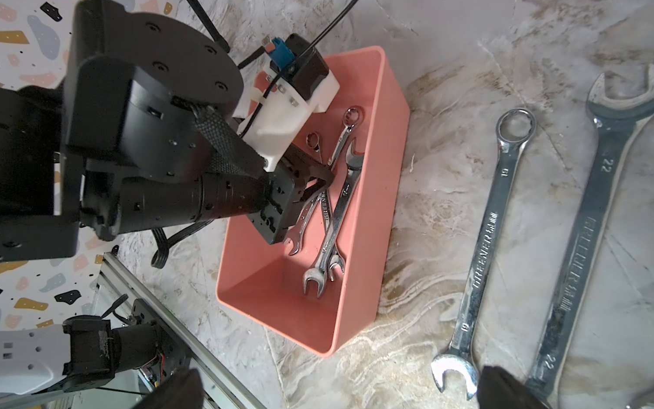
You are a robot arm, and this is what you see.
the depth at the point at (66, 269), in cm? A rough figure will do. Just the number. 67
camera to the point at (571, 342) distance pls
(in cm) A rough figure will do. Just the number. 20
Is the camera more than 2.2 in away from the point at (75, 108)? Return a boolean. true
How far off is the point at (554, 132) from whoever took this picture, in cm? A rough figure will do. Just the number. 22
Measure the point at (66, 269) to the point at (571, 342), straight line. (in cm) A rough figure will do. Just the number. 89
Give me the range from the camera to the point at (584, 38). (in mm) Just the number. 220
